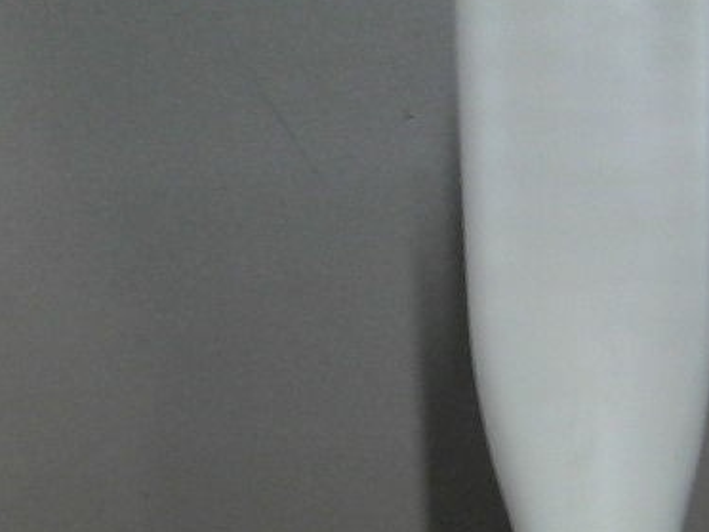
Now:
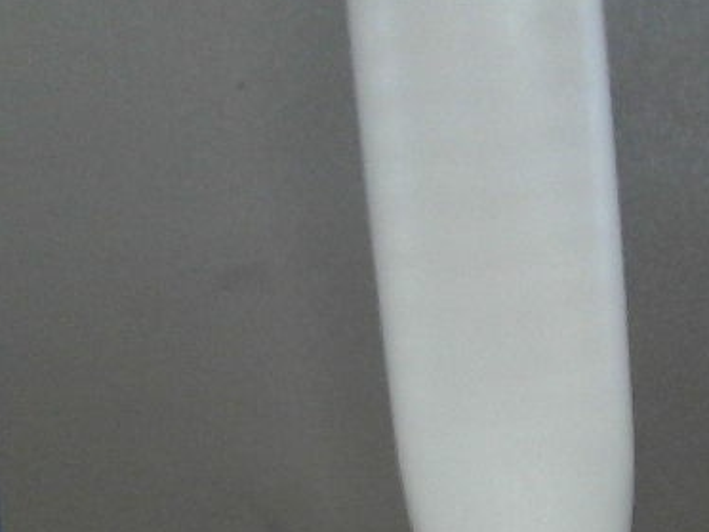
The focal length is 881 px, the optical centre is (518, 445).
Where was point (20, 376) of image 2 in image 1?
hidden
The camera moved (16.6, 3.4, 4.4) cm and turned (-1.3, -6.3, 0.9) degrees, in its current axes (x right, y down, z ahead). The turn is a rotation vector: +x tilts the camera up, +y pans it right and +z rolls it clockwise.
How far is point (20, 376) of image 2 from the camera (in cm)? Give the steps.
Match in image 1: hidden, so can't triangulate
Depth by eye ≈ 20.9 cm
